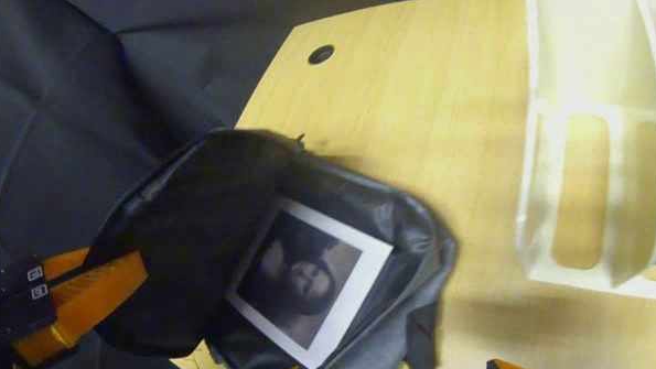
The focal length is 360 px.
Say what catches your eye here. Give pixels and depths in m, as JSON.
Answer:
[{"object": "white-bordered book", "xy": [305, 280], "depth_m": 0.376}, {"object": "schoolbag", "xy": [413, 263], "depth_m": 0.306}, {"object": "white bookshelf", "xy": [590, 142], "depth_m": 0.288}]

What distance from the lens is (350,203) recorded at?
390 millimetres

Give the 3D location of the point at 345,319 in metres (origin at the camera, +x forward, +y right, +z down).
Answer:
(0.327, 0.015, 0.151)

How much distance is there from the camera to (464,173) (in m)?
0.36

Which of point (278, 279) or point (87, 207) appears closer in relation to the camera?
point (278, 279)

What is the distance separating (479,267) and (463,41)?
37.2 centimetres

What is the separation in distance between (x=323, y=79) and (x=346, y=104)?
0.10 metres

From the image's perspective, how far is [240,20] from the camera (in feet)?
2.36

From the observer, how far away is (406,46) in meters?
0.52

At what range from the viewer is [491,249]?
307 mm

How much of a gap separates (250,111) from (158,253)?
1.523ft

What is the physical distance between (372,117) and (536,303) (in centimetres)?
33.8

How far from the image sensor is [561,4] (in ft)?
0.68

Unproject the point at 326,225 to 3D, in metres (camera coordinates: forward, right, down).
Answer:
(0.392, -0.002, 0.051)

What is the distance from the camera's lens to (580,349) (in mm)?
213

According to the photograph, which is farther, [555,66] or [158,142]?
[158,142]

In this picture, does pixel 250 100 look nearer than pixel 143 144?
Yes

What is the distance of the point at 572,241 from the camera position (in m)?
0.26
